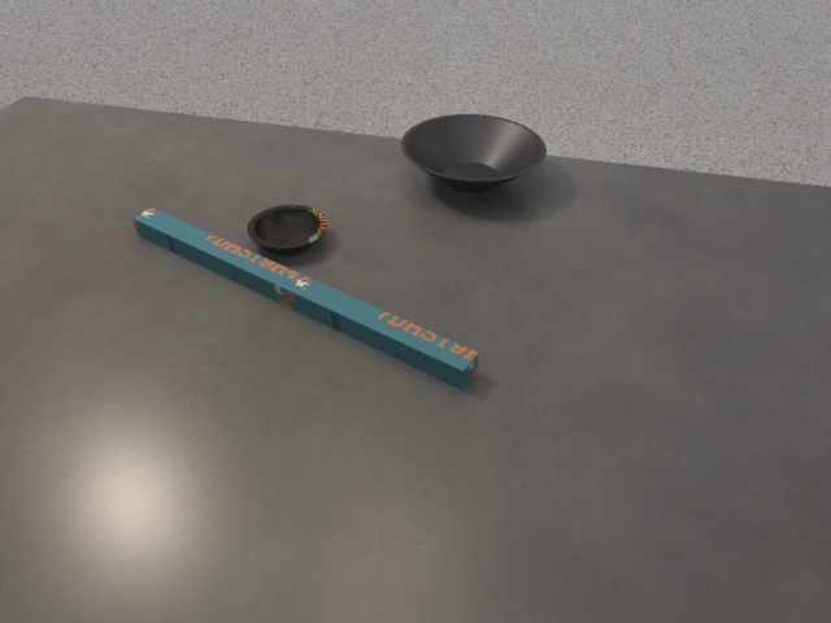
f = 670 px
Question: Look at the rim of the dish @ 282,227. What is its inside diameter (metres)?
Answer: 0.042 meters.

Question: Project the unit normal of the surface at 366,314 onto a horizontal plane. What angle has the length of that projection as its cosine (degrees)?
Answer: 90 deg.

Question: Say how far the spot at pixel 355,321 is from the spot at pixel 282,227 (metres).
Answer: 0.118 meters.

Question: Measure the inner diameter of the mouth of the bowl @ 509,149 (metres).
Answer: 0.098 meters.

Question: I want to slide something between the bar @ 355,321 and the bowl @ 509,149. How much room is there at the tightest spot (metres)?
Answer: 0.120 meters.

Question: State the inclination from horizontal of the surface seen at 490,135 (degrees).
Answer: 41 deg.

